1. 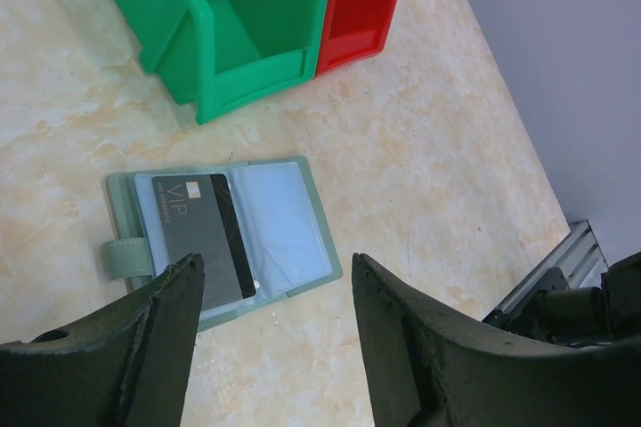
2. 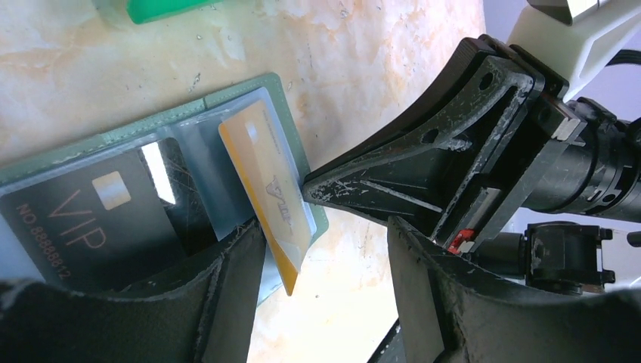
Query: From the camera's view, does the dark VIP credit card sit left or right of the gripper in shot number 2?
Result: left
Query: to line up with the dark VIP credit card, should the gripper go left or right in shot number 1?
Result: left
